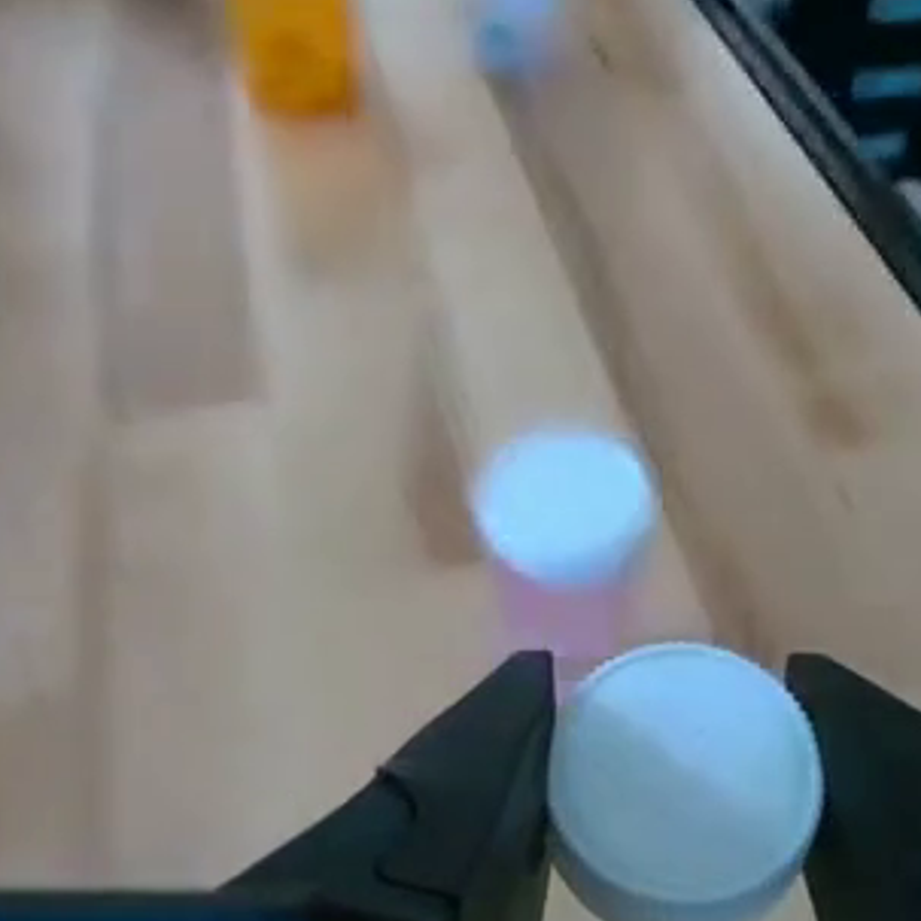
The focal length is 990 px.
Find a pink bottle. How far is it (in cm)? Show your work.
Pixel: (566, 496)
Endpoints: (500, 576), (652, 534)
Size in pixels = sqrt((652 - 500)^2 + (576 - 534)^2) = 158 px
Actual size ≈ 2.5 cm
Distance = focal length * actual size / size in pixels = 990 * 2.5 / 158 = 15.7 cm
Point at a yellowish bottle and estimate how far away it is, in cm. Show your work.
Pixel: (296, 34)
Endpoints: (235, 45), (357, 45)
Size in pixels = 357 - 235 = 122 px
Actual size ≈ 3.9 cm
Distance = focal length * actual size / size in pixels = 990 * 3.9 / 122 = 31.6 cm
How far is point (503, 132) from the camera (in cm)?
33.0
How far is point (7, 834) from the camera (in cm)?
18.0
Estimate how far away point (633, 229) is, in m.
0.299
